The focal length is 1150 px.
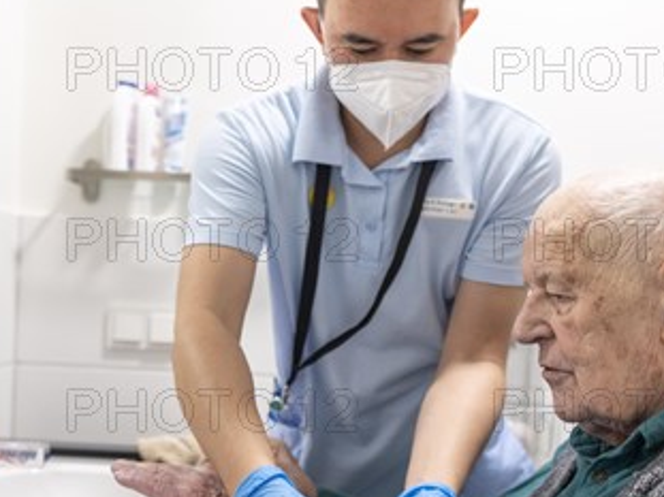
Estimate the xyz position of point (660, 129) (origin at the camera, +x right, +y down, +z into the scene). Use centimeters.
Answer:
(65, -23, 232)

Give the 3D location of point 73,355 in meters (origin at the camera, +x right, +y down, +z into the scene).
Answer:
(-0.52, 0.21, 2.30)

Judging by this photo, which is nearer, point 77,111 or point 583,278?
point 583,278

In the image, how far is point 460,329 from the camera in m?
1.45

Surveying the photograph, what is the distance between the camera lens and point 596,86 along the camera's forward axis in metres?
2.33

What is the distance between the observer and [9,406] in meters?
2.29

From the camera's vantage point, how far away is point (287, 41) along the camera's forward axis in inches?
91.9

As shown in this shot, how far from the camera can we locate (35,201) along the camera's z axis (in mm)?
2316

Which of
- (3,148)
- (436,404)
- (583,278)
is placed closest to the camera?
(583,278)

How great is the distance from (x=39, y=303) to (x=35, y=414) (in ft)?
0.74

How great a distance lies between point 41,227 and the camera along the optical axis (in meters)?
2.30

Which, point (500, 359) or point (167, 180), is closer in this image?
point (500, 359)

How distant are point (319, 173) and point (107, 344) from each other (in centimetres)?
98

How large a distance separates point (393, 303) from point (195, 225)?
0.90ft

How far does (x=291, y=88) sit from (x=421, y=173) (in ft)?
0.69

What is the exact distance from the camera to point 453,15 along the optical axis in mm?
1349

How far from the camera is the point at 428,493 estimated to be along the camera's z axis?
1.23 meters

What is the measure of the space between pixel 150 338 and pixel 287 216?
88 cm

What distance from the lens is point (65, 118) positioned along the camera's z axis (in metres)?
2.33

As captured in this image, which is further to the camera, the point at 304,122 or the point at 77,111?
the point at 77,111

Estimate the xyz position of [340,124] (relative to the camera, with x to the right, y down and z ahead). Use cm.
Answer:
(1, -16, 148)

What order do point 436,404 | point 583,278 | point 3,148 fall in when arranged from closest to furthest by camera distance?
point 583,278
point 436,404
point 3,148

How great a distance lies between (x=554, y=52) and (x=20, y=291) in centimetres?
117
